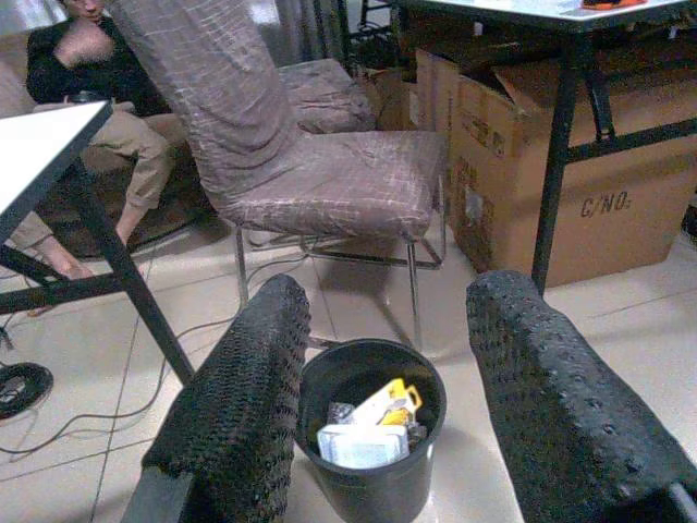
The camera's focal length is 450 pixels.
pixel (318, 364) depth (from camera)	0.778m
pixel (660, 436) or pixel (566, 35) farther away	pixel (566, 35)
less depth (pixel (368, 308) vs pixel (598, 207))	pixel (598, 207)
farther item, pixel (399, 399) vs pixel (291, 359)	pixel (399, 399)
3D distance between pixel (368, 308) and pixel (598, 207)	0.607m
